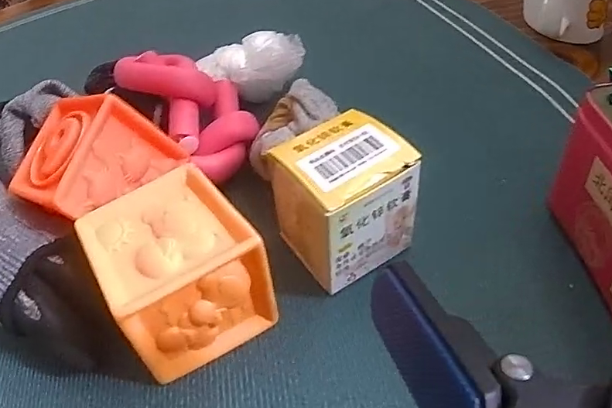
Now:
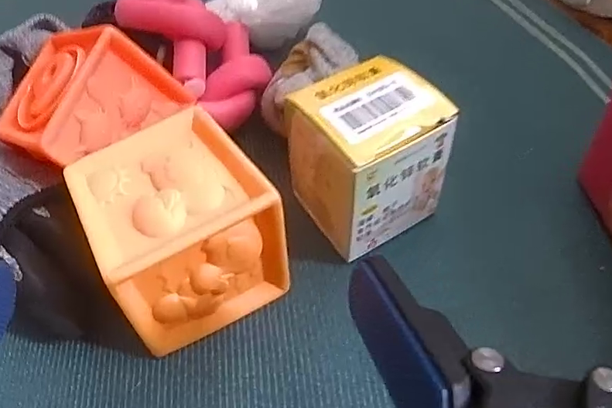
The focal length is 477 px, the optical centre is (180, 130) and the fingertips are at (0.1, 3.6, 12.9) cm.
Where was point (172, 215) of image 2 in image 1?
[170, 259]
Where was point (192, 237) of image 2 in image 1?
[188, 277]
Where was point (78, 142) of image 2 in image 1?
[86, 198]
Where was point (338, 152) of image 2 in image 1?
[313, 199]
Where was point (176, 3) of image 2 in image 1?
[170, 65]
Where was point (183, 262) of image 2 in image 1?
[182, 299]
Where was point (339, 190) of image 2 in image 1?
[317, 232]
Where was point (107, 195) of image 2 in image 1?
[113, 244]
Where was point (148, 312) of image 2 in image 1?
[152, 344]
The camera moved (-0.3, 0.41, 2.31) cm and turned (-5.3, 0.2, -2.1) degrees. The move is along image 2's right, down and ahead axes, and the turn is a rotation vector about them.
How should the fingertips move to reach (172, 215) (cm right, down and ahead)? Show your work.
Match in image 1: (170, 259)
Lens distortion: small
Corrected for the turn = (170, 259) rotated by (5.3, -0.2, 2.1) degrees = (165, 212)
Shift in x = 165 - 172 = -7 px, too small to triangulate
Depth by eye ≈ 13.5 cm
Right of the camera = (x - centre x) × depth / focal length = (172 - 180) × 13.5 / 477 = -0.2 cm
Down from the camera = (y - centre y) × depth / focal length = (215 - 130) × 13.5 / 477 = 2.4 cm
From the fingertips = (right, down, depth) - fingertips = (-0.2, 2.4, 13.5) - (0.1, 3.6, 12.9) = (-0.3, -1.2, 0.6) cm
If I closed now, would that point be between the fingertips? maybe
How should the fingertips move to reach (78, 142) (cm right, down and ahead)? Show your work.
Match in image 1: (86, 198)
Lens distortion: small
Corrected for the turn = (86, 198) rotated by (5.3, -0.2, 2.1) degrees = (83, 150)
Shift in y = 150 - 142 = 8 px, too small to triangulate
Depth by eye ≈ 16.6 cm
Right of the camera = (x - centre x) × depth / focal length = (78 - 180) × 16.6 / 477 = -3.5 cm
Down from the camera = (y - centre y) × depth / focal length = (142 - 130) × 16.6 / 477 = 0.4 cm
From the fingertips = (right, down, depth) - fingertips = (-3.5, 0.4, 16.6) - (0.1, 3.6, 12.9) = (-3.6, -3.2, 3.7) cm
If I closed now, would that point be between the fingertips? no
